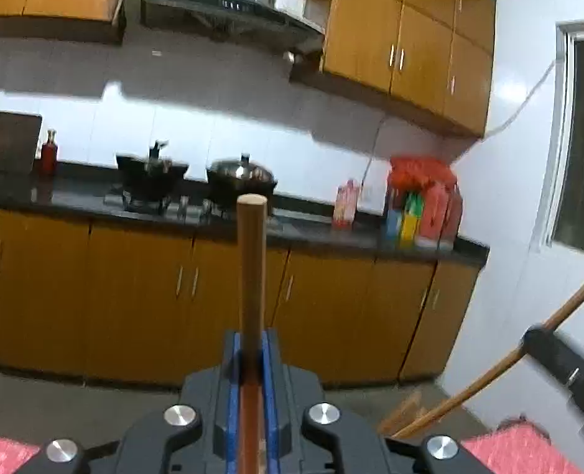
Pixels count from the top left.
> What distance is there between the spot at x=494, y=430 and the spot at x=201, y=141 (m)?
2.13m
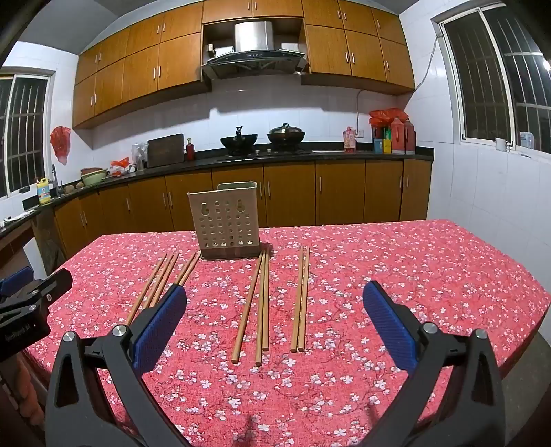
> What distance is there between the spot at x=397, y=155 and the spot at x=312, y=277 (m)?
1.63m
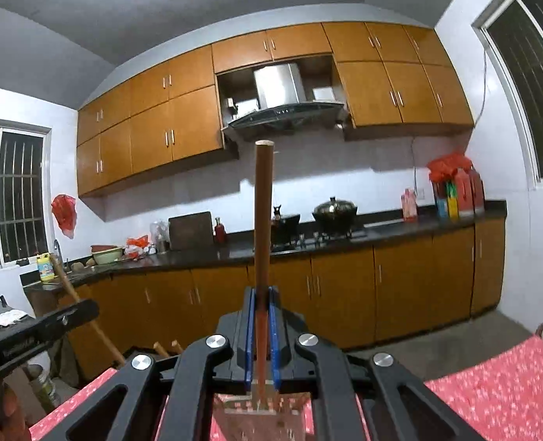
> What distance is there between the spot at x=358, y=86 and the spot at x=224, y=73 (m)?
0.98m
